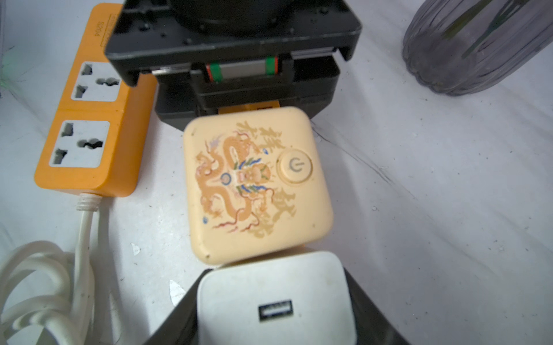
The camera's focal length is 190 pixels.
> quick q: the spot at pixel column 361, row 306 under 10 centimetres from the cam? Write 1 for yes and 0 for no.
1
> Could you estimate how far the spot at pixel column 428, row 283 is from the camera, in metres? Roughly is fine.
0.16 metres.
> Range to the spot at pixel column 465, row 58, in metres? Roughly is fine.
0.17 metres.
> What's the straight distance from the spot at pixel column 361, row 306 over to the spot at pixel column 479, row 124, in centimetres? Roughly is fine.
24 centimetres.
